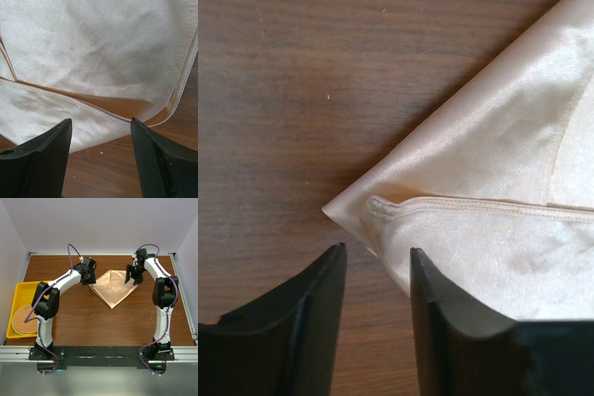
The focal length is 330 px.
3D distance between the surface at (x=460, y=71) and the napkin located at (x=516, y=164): 6.7 cm
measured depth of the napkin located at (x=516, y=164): 20.6 cm
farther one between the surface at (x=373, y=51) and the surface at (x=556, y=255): the surface at (x=556, y=255)
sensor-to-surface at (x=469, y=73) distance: 18.6 cm
